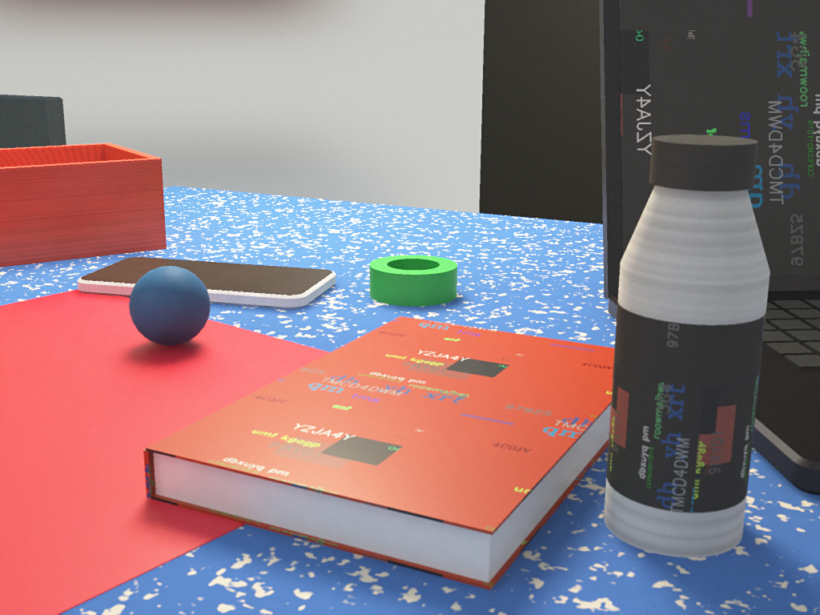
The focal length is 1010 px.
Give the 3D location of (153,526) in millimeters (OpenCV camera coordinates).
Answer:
(-82, 70, 324)

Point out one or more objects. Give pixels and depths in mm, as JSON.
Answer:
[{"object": "phone", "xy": [220, 281], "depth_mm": 606}]

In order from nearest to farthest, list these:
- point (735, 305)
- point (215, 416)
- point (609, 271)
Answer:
point (735, 305), point (215, 416), point (609, 271)

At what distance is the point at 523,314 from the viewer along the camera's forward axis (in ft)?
1.880

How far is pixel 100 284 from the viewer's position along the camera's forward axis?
60.3cm

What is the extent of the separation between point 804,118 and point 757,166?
39 millimetres

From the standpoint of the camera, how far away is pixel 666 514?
1.005 feet

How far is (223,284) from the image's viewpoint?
0.598 metres

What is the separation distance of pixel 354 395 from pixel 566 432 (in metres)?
0.084

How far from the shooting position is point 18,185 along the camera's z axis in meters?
0.669

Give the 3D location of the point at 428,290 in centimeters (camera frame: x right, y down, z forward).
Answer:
(1.1, -1.0, 58.7)

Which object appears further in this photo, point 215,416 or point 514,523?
point 215,416

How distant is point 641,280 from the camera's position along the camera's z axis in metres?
0.296

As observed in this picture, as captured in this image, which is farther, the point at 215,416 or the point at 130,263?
the point at 130,263

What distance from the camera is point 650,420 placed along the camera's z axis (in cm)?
30.2

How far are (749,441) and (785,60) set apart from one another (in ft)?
1.136

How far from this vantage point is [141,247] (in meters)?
0.725

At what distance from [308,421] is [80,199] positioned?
0.398m
